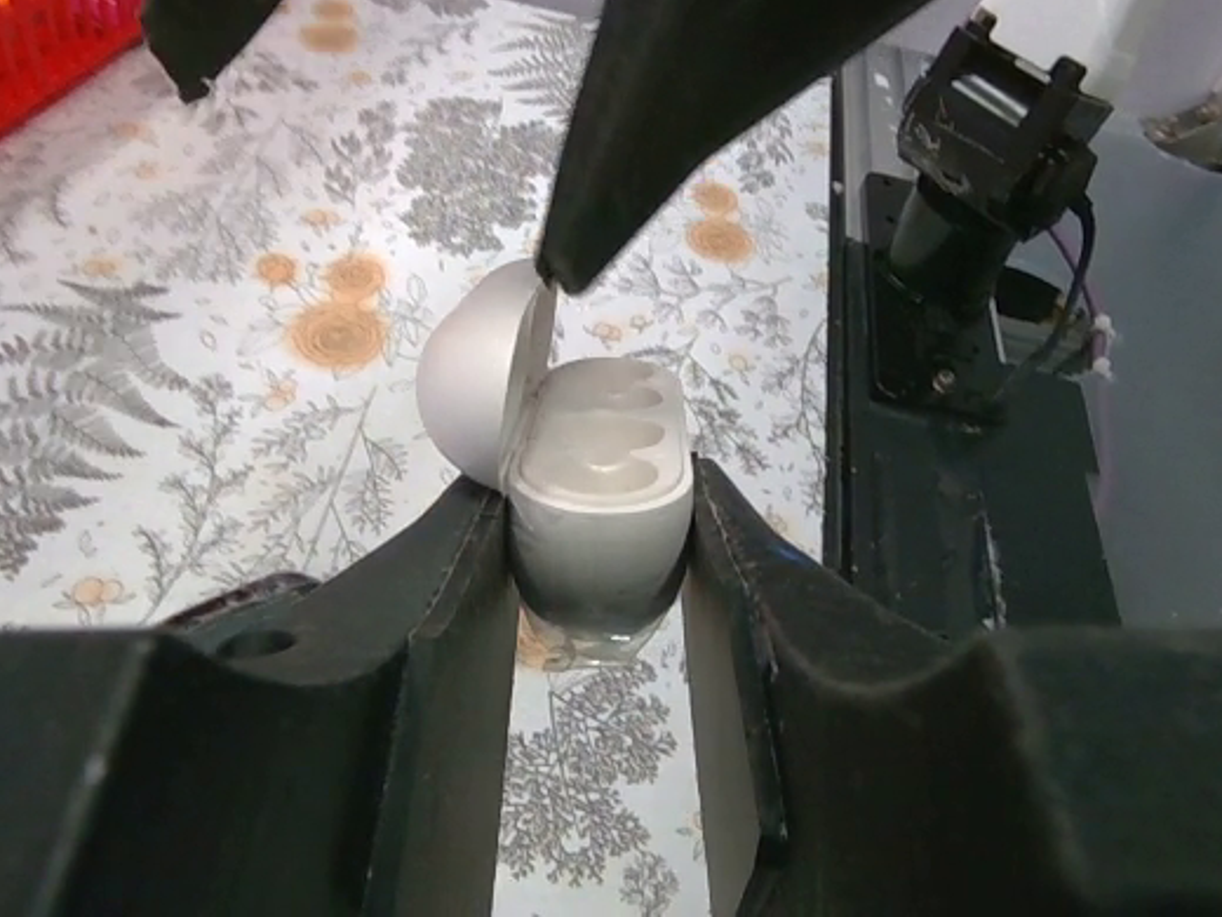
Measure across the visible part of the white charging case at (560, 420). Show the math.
Actual size ≈ 4.9 cm
Opposite edges: (482, 283), (666, 606)
Size in the image = √((666 − 482)² + (606 − 283)²) = 372 px
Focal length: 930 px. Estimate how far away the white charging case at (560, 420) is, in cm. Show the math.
Depth = focal length × actual size ÷ size in the image = 930 × 4.9 ÷ 372 = 12.2 cm
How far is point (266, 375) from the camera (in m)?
0.41
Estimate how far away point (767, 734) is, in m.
0.07
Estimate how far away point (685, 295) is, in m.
0.49
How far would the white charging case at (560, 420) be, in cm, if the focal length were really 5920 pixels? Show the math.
Depth = focal length × actual size ÷ size in the image = 5920 × 4.9 ÷ 372 = 78.0 cm
